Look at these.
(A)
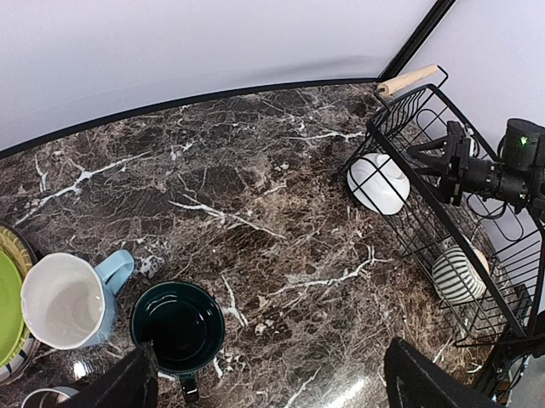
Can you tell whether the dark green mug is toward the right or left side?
left
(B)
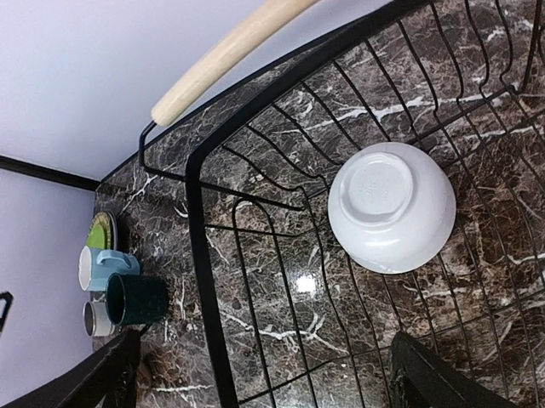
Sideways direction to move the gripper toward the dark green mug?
left
